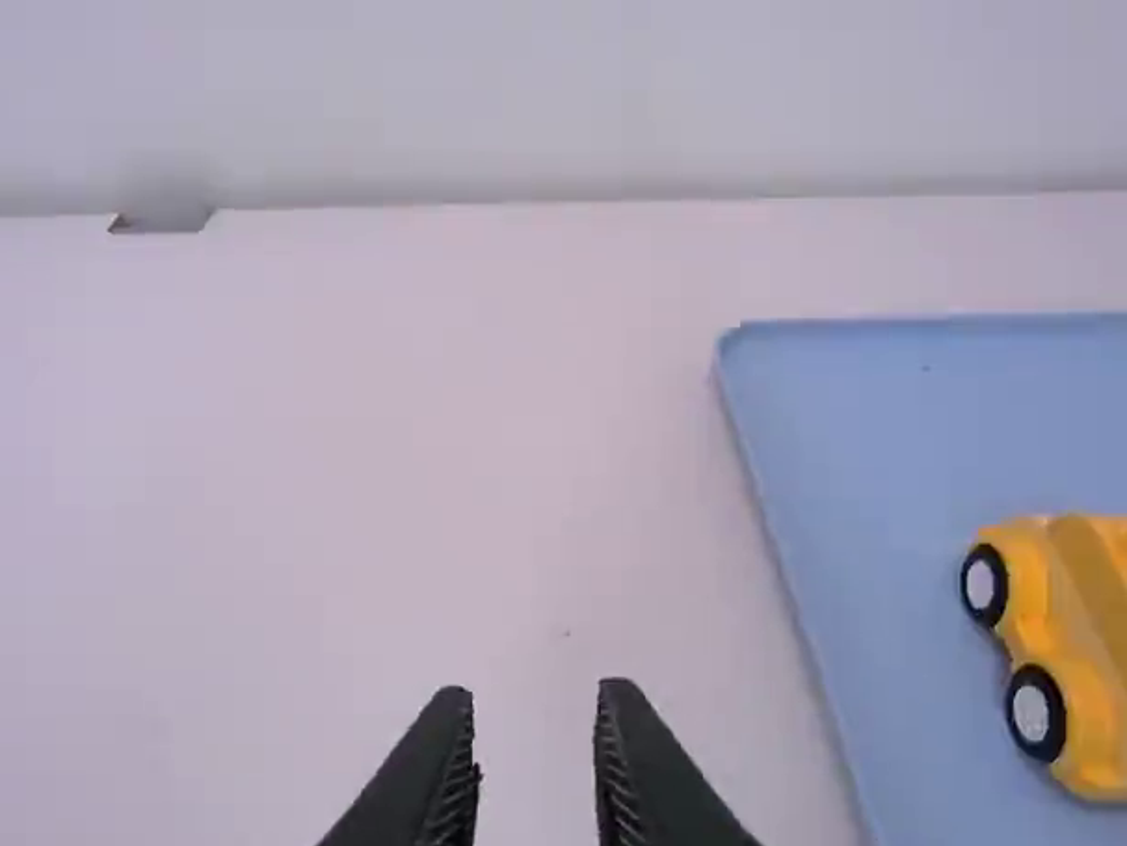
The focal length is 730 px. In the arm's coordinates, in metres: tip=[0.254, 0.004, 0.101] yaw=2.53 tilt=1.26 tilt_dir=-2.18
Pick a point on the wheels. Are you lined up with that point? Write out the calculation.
Wheels: pixel (1036, 711)
Spot straight below the gripper: below the image
Error right in the image ≈ 0.153 m
Error up in the image ≈ 0.064 m
Image right, in the arm's axes = (cos(yaw), sin(yaw)) = (cos(2.53), sin(2.53)) = (-0.819, 0.574)
Image up, in the arm's axes = (-sin(yaw), cos(yaw)) = (-0.574, -0.819)
Move = error right · image right + error up · image up = 0.153 · (-0.819, 0.574) + 0.064 · (-0.574, -0.819) = (-0.162, 0.035) m
New position = tip + move = (0.254, 0.004) + (-0.162, 0.035) = (0.092, 0.039) m
Distance to move = √((-0.162)² + 0.035²) = 0.166 m
Lined up (within 0.02 m)? 0.166 ≥ 0.02, so no
